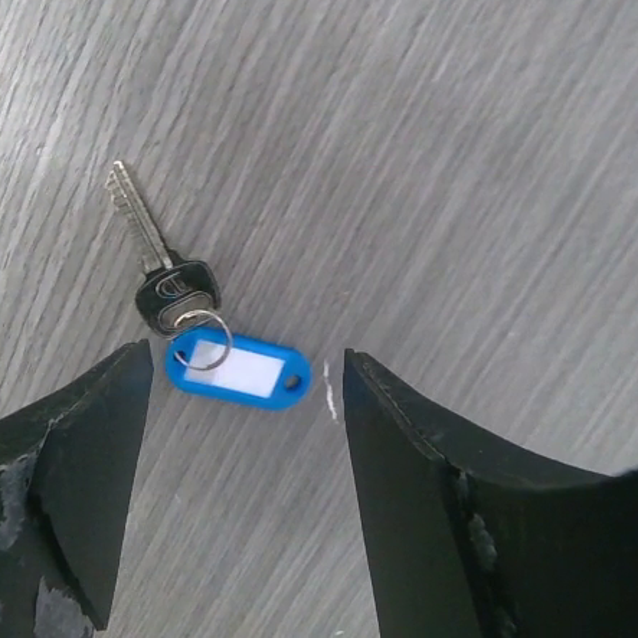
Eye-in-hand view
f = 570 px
<question>I'd like the real length of the blue tag, please.</question>
<answer>Around 0.048 m</answer>
<question>Give your best guess for how wide the blue tag is.</question>
<answer>Around 0.021 m</answer>
<question>In this picture, how far from the camera is the silver key at (128,202)?</question>
<answer>Around 0.155 m</answer>
